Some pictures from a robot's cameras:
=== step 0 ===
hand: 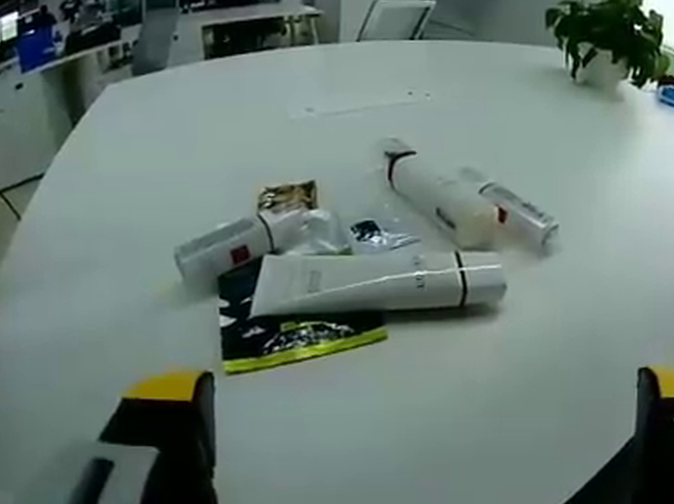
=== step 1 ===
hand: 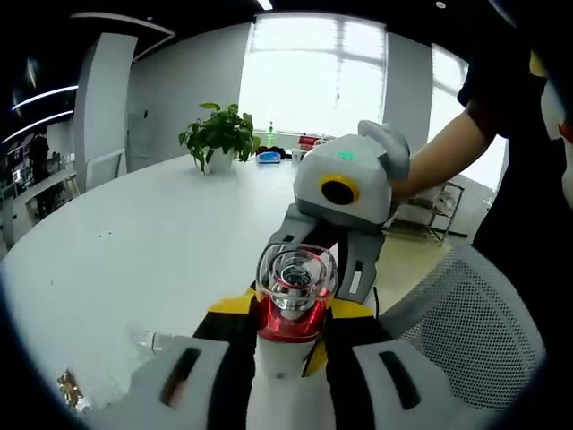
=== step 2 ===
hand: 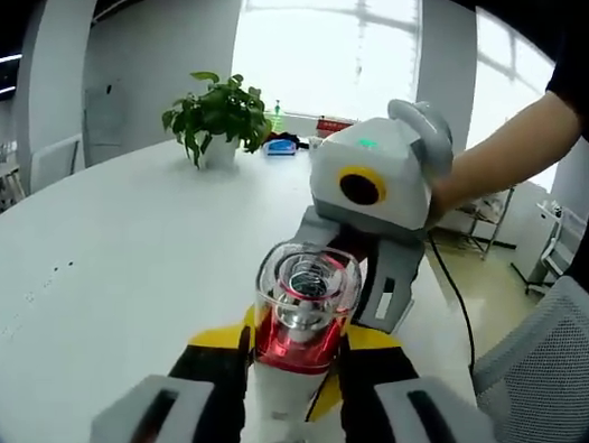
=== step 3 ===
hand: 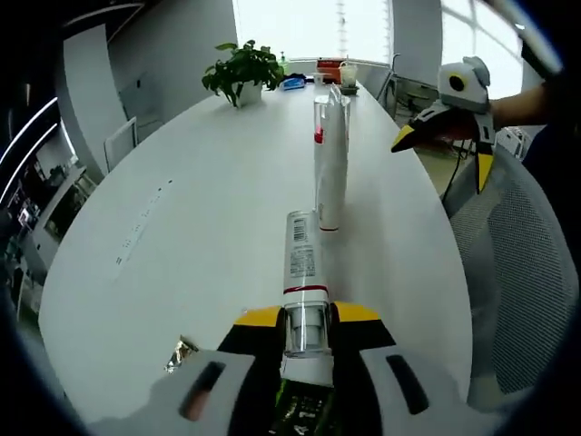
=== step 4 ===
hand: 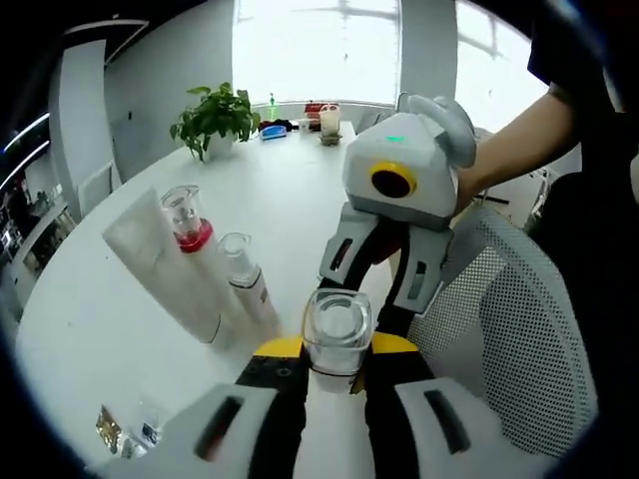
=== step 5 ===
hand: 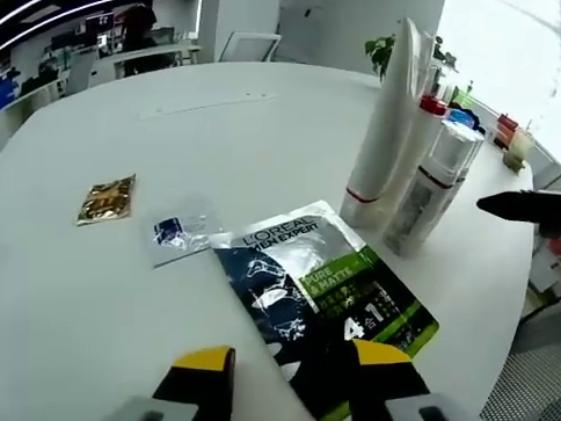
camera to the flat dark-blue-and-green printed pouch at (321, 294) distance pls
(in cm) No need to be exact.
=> 16 centimeters
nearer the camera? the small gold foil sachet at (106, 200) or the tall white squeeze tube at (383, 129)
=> The tall white squeeze tube
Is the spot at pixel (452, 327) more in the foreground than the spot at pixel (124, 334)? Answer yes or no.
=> No
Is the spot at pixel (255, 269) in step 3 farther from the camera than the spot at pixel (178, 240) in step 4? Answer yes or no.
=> Yes
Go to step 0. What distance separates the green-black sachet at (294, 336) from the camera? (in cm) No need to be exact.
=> 26 centimeters
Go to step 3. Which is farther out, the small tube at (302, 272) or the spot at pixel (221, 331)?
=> The spot at pixel (221, 331)
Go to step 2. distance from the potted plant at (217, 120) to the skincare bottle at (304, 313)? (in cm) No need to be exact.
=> 70 centimeters
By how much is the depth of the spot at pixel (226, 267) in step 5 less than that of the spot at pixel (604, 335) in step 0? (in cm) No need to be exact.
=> 6 centimeters
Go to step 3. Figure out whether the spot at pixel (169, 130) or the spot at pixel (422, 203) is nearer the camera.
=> The spot at pixel (422, 203)
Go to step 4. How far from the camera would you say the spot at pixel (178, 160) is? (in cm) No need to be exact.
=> 86 centimeters
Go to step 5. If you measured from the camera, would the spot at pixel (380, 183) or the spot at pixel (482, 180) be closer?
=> The spot at pixel (380, 183)
